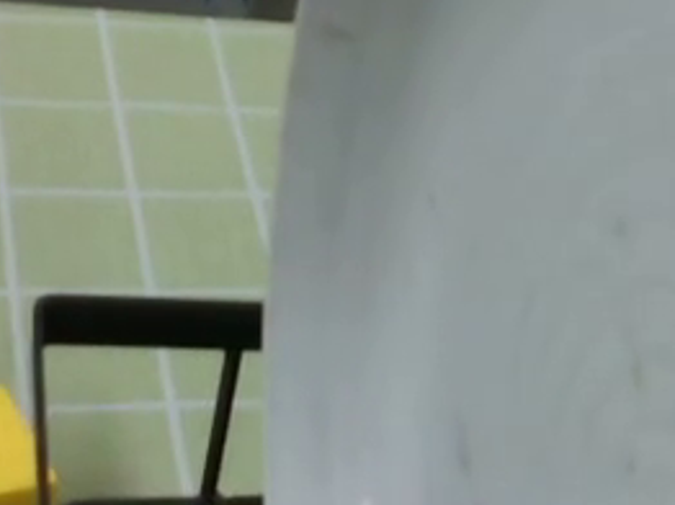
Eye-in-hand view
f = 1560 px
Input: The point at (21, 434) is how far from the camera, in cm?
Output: 38.0 centimetres
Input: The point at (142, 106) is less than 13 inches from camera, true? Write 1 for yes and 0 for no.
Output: 0
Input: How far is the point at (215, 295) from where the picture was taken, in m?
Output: 0.483 metres
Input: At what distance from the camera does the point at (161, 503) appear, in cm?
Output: 32.2 centimetres
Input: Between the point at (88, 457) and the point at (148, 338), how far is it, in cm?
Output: 14.7 centimetres
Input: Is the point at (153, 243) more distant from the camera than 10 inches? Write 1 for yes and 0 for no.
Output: 1
